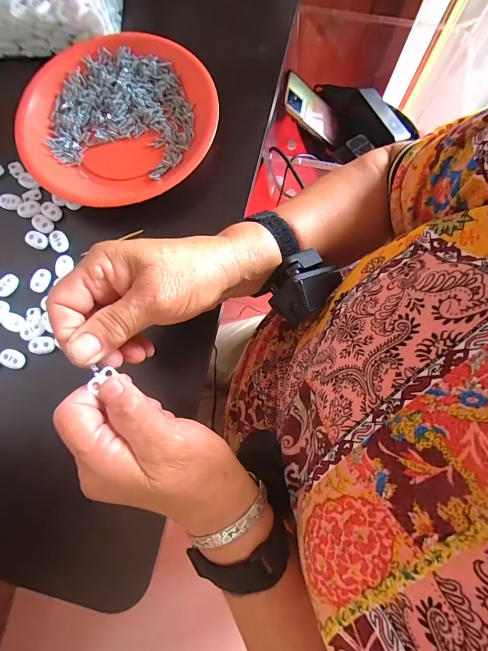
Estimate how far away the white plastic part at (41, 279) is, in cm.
31.5
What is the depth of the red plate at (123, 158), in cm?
33.3
